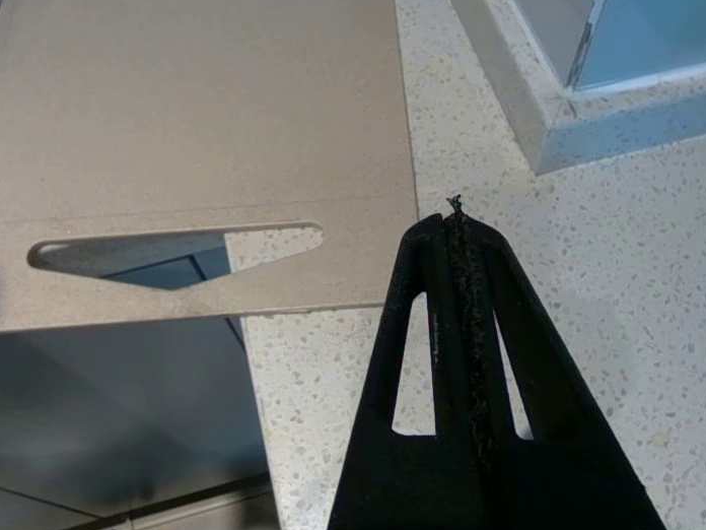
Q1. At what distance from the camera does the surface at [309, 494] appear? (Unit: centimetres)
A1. 28.5cm.

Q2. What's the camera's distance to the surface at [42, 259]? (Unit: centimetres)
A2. 35.4cm.

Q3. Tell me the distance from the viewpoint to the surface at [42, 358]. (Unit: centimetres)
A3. 47.6cm.

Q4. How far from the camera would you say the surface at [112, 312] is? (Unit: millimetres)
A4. 329mm.

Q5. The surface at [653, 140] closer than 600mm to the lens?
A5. Yep.

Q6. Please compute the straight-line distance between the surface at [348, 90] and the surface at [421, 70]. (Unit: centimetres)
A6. 4.7cm.

